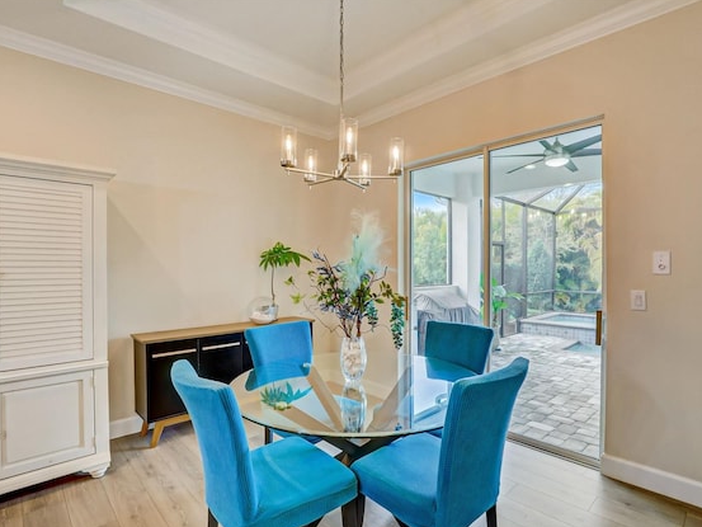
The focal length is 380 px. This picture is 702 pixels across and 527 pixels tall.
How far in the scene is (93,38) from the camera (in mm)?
2680

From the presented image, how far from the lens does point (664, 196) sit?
2152mm

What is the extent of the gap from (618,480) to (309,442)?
1.93m

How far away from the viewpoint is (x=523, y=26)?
2.46 metres

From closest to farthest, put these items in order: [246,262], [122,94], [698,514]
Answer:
[698,514] → [122,94] → [246,262]

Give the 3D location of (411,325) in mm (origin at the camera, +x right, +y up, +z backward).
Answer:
(598, -608, -3719)

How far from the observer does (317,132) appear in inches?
169

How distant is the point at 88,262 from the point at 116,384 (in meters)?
1.11

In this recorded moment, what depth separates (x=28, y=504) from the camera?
7.18ft

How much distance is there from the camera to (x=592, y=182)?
2553 millimetres

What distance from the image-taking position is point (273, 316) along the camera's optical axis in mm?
3701

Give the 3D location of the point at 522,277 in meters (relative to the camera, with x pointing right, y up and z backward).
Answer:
(1.36, -0.11, -2.99)

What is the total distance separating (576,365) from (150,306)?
3.35 m

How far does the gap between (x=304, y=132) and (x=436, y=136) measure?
5.15 ft

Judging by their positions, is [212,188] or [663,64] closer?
[663,64]

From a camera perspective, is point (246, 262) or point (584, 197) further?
point (246, 262)

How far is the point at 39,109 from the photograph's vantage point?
2.74 m

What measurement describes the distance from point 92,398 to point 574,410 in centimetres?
343

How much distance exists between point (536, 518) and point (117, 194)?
3.52 meters

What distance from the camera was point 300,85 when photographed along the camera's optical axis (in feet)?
11.3

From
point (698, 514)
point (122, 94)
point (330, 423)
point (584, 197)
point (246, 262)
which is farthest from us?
point (246, 262)

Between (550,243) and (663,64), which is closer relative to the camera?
(663,64)

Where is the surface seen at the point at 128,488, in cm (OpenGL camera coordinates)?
(-133, -135, -232)
